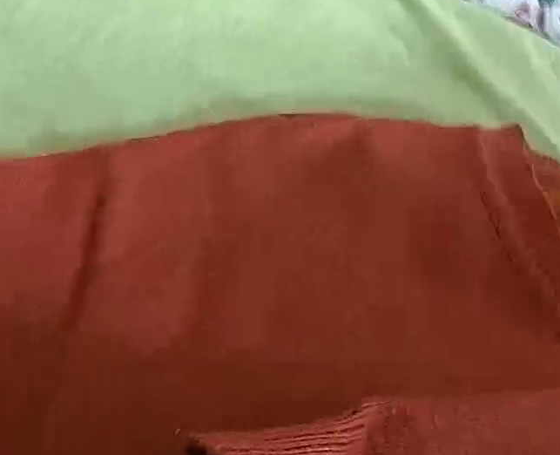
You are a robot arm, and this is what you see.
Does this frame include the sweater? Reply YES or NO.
YES.
